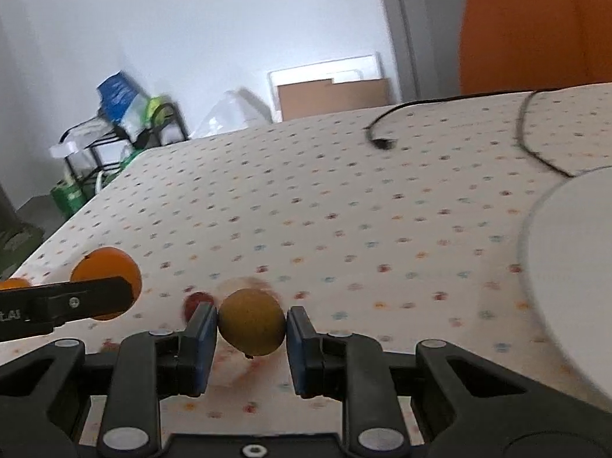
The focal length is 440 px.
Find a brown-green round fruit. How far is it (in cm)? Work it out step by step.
Position in the image: (249, 315)
Endpoints: (235, 346), (270, 296)
Size in pixels = √((270 − 235)² + (346 − 296)²) = 61 px
Real size ≈ 1.9 cm
Distance from the camera = focal length × real size ÷ size in pixels = 440 × 1.9 ÷ 61 = 13.7 cm
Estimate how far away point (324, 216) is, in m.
0.350
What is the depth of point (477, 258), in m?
0.253
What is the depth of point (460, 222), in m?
0.288
